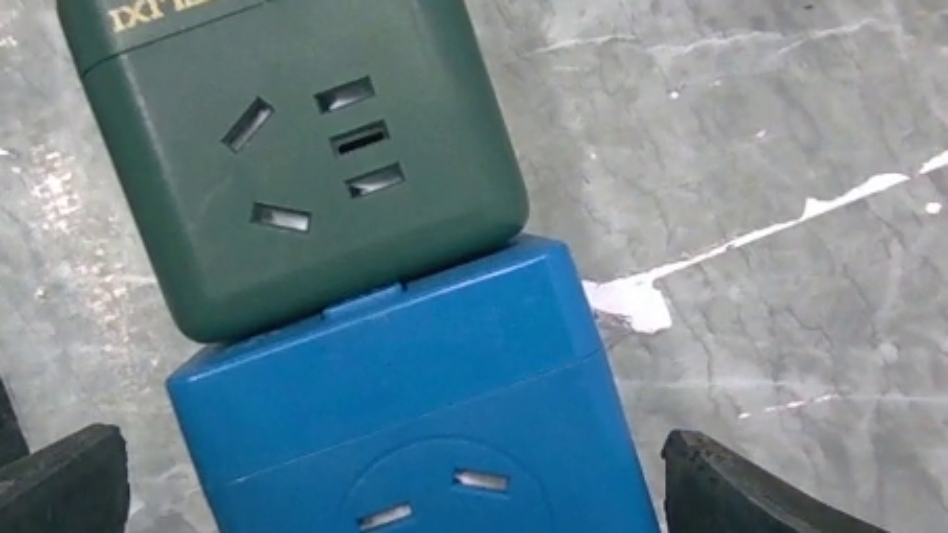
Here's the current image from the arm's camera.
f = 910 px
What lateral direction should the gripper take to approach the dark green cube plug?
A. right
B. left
B
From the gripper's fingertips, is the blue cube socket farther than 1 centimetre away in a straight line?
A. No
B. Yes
B
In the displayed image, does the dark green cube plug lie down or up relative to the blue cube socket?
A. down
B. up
B
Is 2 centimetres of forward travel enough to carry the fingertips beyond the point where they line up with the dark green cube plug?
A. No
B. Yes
A
